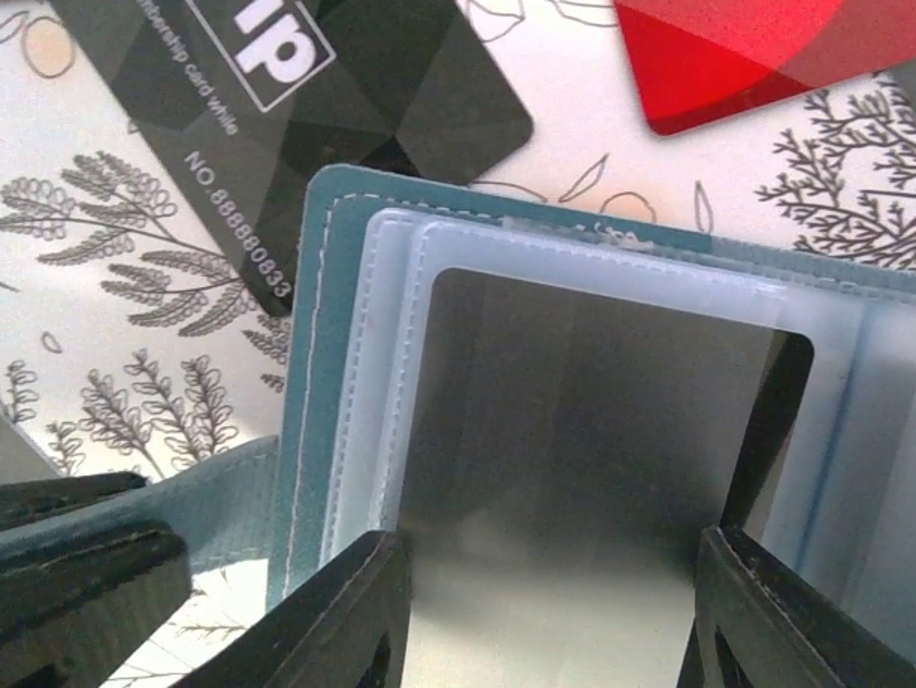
When pixel columns are numbered from the left, which object has the smaller column index, the black Vip card at x=281, y=72 or the red card at x=740, y=38?

The black Vip card

Asked which side of the red card at x=740, y=38 the black Vip card at x=281, y=72 is on, which answer would be the truth, right or left?

Left

